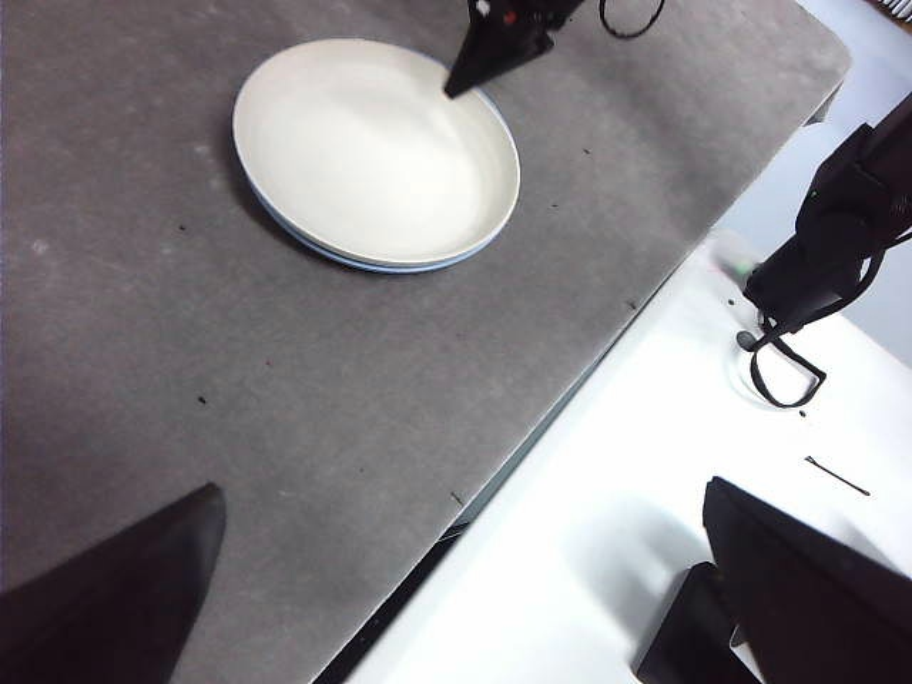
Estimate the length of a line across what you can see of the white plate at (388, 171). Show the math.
Actual size ≈ 20.8 cm
Edge pixels: (236, 145), (518, 161)
Size in pixels = √((518 - 236)² + (161 - 145)²) = 282 px
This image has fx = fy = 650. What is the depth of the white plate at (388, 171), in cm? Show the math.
Distance from the camera = focal length · actual size / size in pixels = 650 · 20.8 / 282 = 47.9 cm
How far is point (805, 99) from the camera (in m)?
0.751
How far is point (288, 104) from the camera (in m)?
0.478
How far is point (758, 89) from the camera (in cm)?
72.8
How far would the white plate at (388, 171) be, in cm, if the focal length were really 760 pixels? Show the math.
Distance from the camera = focal length · actual size / size in pixels = 760 · 20.8 / 282 = 56.1 cm
